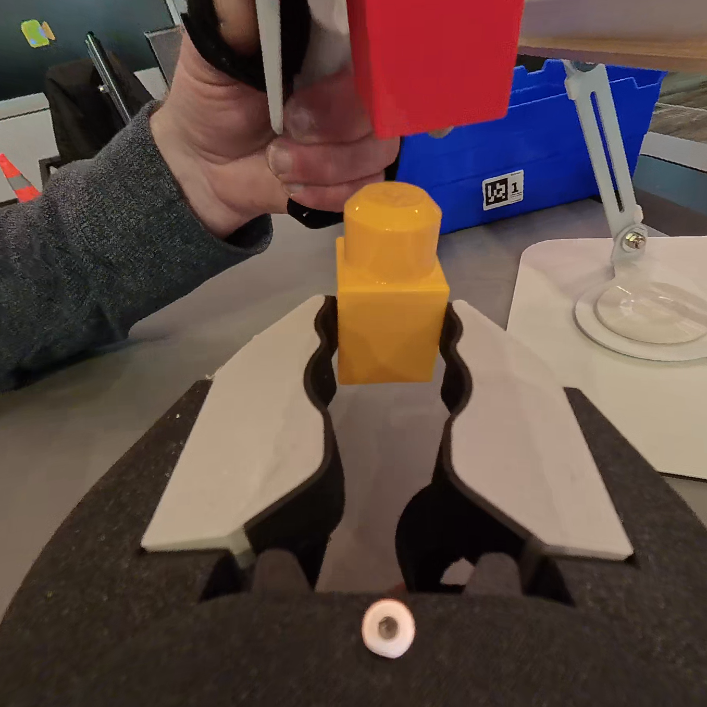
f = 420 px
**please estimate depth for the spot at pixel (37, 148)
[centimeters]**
434 centimeters

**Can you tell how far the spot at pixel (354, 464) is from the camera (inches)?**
9 inches

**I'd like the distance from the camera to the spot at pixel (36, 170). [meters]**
4.42 meters

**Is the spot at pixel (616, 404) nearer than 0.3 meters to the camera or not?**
Yes

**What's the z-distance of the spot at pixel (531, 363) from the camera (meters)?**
0.10 meters

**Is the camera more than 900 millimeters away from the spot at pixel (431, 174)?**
No

